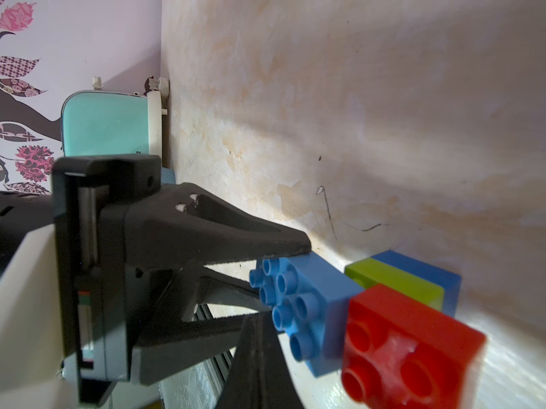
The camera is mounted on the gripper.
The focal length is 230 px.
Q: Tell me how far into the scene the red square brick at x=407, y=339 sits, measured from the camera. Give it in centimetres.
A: 6.8
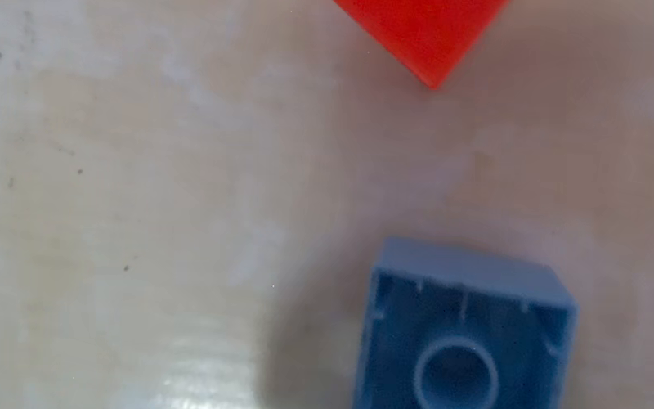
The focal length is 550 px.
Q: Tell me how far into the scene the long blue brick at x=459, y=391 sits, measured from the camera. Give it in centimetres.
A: 9.1
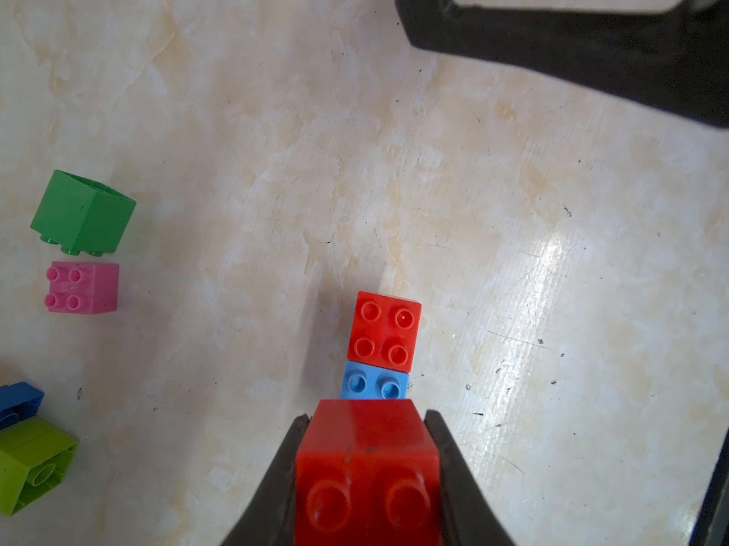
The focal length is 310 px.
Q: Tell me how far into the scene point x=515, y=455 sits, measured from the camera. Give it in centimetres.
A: 20.5
